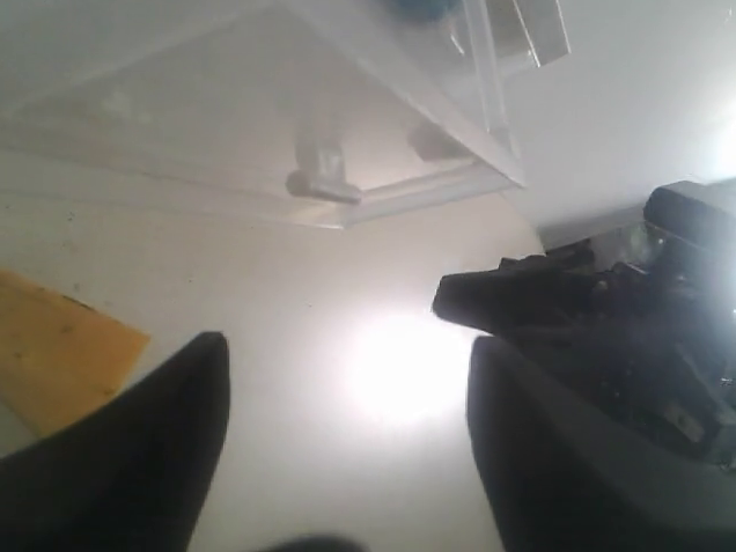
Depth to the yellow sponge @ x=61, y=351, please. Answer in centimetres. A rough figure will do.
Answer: Estimated at 21 centimetres.
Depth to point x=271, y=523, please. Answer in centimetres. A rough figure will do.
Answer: Estimated at 34 centimetres.
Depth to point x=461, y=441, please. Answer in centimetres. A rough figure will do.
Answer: Estimated at 66 centimetres.
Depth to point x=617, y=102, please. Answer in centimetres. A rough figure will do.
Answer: Estimated at 112 centimetres.
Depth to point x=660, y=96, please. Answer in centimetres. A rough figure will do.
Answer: Estimated at 113 centimetres.
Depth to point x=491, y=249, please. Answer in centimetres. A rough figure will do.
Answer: Estimated at 121 centimetres.
